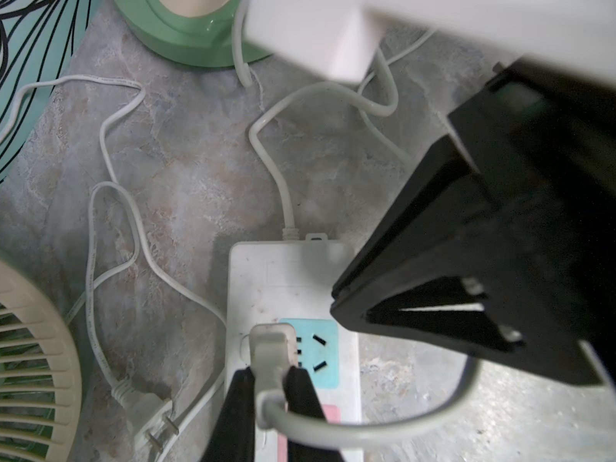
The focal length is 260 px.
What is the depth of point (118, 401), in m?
0.19
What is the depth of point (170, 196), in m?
0.21
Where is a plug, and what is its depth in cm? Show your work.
Location: (148, 409)
Edge pixels: (127, 421), (172, 403)
Size in the image = sqrt((172 - 127)^2 + (421 - 403)^2) = 48 px
Real size ≈ 3.5 cm
Depth = focal length * real size / size in the image = 260 * 3.5 / 48 = 19.0 cm
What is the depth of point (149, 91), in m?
0.23
